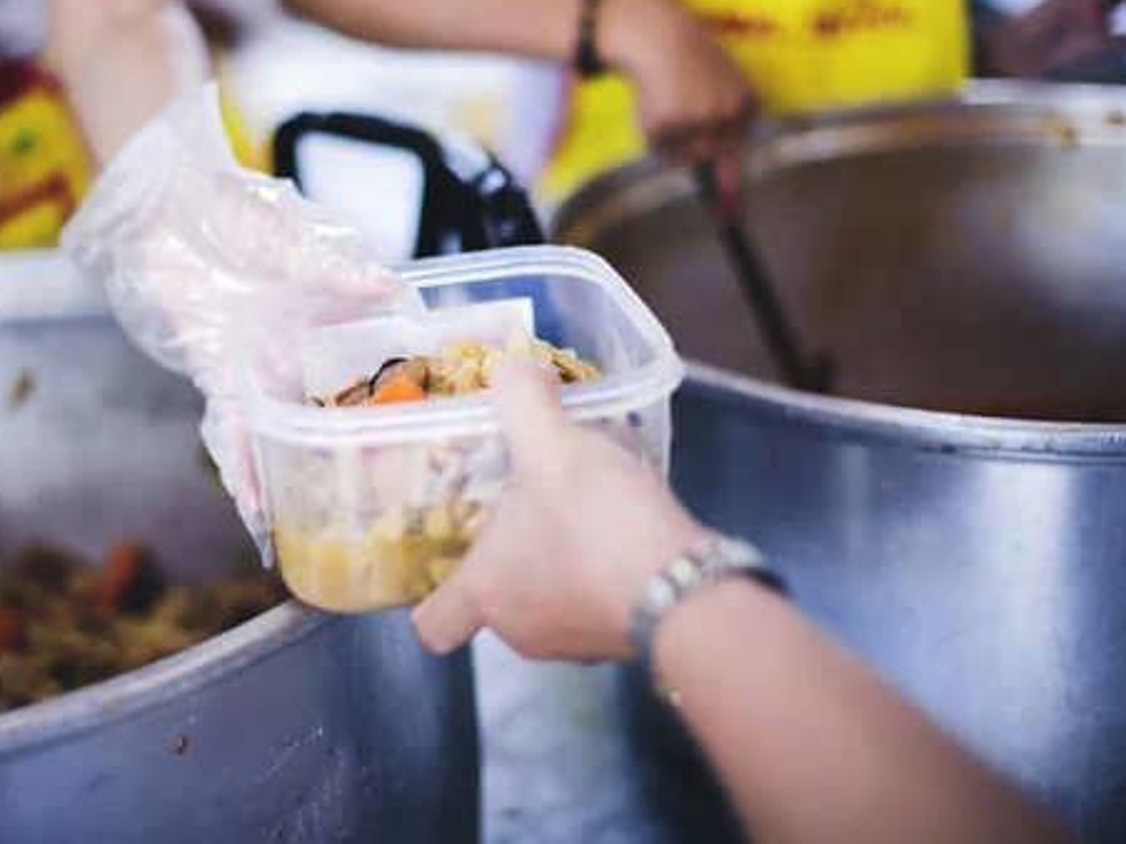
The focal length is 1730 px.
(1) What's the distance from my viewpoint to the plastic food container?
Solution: Roughly 22.3 in.
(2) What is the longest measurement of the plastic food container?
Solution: Roughly 5.8 in.
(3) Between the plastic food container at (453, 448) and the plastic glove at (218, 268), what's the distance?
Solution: Roughly 9.1 in.
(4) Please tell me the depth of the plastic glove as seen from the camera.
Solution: Roughly 30.0 in.
